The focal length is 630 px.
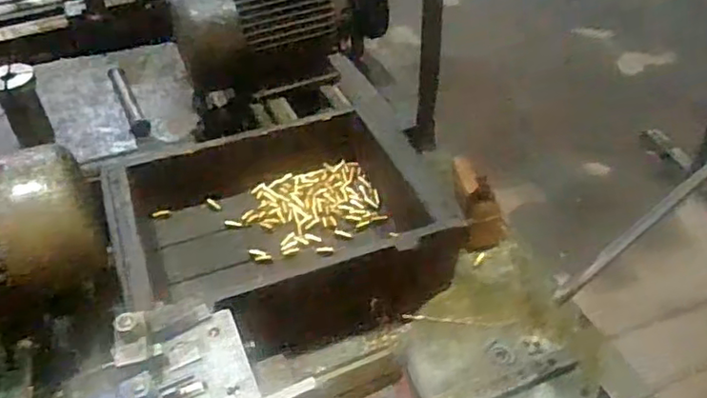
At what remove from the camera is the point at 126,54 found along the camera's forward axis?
1.145m

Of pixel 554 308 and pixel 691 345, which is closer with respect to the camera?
pixel 554 308

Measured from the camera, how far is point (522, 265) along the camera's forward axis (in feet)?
3.028

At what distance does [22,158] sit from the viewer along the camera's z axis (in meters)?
0.686

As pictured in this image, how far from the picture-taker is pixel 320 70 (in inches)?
41.44

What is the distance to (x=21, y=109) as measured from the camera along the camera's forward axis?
909mm

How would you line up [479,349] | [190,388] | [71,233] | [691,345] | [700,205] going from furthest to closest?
1. [700,205]
2. [691,345]
3. [71,233]
4. [479,349]
5. [190,388]

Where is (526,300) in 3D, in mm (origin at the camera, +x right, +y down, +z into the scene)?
(190, 111, 687)

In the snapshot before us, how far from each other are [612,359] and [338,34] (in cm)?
64.6

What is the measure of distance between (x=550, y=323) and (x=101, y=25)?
3.084 feet

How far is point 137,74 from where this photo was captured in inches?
42.87

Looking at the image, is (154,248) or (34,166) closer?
(34,166)

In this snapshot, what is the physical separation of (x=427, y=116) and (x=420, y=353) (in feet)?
1.626

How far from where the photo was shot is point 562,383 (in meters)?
0.603

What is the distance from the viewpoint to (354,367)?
640 millimetres

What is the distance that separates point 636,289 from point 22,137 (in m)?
1.649

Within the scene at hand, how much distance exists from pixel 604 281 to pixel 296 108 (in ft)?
3.971

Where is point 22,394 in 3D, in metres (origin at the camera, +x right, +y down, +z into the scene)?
(-0.361, 0.214, 0.683)

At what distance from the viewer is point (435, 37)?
943 mm

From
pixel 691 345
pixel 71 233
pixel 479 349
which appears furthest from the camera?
pixel 691 345

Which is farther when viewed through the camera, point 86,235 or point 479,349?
point 86,235

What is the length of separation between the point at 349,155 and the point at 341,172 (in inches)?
3.53

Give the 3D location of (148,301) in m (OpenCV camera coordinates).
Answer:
(-0.229, 0.114, 0.699)
